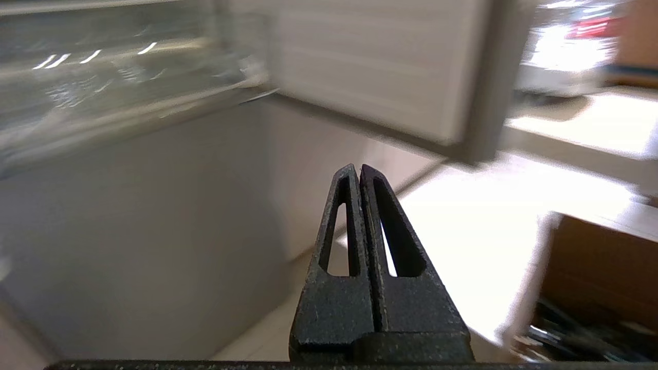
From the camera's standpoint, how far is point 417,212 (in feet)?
5.383

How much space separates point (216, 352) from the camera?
112.9 cm

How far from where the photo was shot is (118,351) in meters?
0.839

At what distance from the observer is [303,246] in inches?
51.00

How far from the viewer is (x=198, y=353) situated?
41.85 inches
